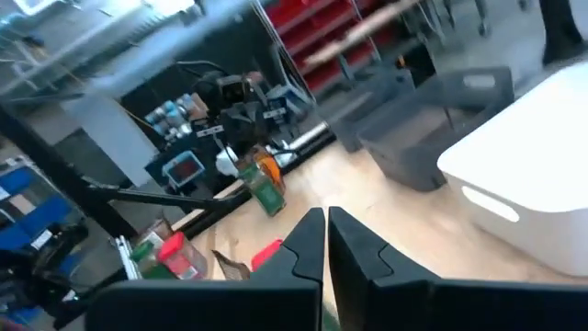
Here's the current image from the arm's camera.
measured depth of the white bin at (513, 168) ... 34 cm
the white bin at (513, 168) L/R ... right
